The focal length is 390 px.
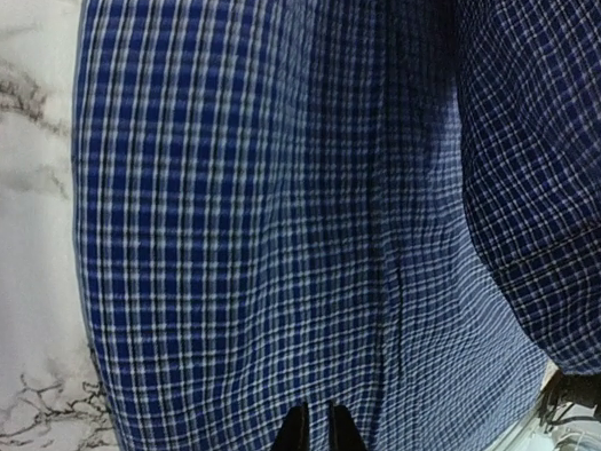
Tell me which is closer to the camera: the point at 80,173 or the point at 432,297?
the point at 80,173

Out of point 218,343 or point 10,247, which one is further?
point 218,343

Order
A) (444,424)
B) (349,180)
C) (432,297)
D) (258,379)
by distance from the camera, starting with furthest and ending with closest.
1. (444,424)
2. (432,297)
3. (349,180)
4. (258,379)

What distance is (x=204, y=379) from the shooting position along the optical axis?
110 millimetres

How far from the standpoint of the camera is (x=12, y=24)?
77 millimetres

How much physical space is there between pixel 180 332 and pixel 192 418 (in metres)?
0.03

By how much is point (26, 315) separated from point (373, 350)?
0.461 feet

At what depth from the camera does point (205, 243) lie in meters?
0.10

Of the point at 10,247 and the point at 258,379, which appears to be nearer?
the point at 10,247

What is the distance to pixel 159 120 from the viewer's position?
0.311 feet

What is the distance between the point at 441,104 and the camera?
0.18m

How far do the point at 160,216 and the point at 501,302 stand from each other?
0.25 metres

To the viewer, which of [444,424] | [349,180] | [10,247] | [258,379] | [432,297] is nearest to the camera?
[10,247]

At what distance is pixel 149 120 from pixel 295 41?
5.7 centimetres

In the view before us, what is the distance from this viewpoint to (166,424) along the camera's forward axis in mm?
103

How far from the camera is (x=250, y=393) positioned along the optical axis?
12.6 centimetres

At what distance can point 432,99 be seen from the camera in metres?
0.17

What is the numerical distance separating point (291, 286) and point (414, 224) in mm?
73

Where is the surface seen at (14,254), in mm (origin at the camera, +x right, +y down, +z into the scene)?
(-80, 8, 87)

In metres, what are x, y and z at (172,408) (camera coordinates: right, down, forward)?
(-0.039, 0.055, 0.104)

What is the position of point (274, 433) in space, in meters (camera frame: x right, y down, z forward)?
(-0.011, 0.079, 0.132)

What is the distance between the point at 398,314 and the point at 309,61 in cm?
12.1

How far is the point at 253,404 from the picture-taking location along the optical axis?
127 mm
